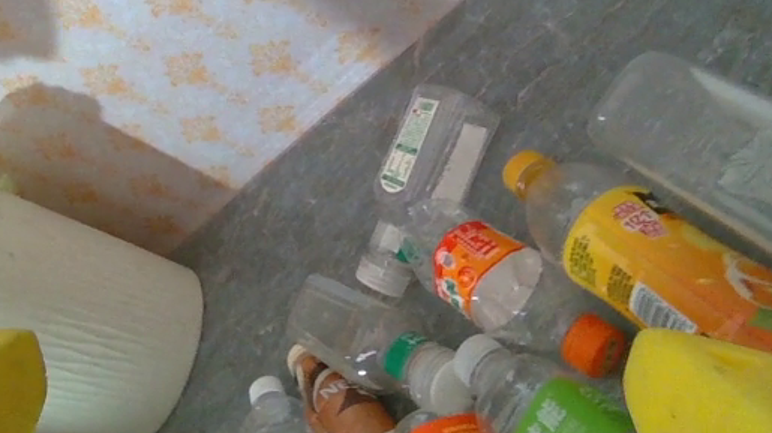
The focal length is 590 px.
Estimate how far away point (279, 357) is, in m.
0.562
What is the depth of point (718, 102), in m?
0.251
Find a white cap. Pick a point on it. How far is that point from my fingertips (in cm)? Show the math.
Where the fingertips would meet: at (335, 356), depth ≈ 9.3 cm
White cap: at (471, 351), depth ≈ 34.7 cm
Ahead = object depth - fingertip depth = 34.7 - 9.3 = 25.4 cm
Right of the fingertips ≈ 8.2 cm
Down from the fingertips ≈ 9.3 cm
Straight-line distance = √(ahead² + right² + down²) = √(25.4² + 8.2² + 9.3²) = 28.3 cm
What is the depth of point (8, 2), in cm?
56.5
